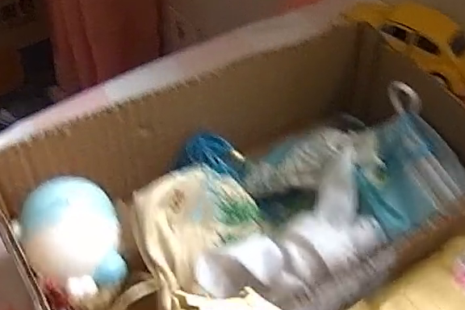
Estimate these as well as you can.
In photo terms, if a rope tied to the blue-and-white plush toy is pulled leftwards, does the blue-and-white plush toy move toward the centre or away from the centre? Away from the centre
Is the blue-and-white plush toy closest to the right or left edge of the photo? Left
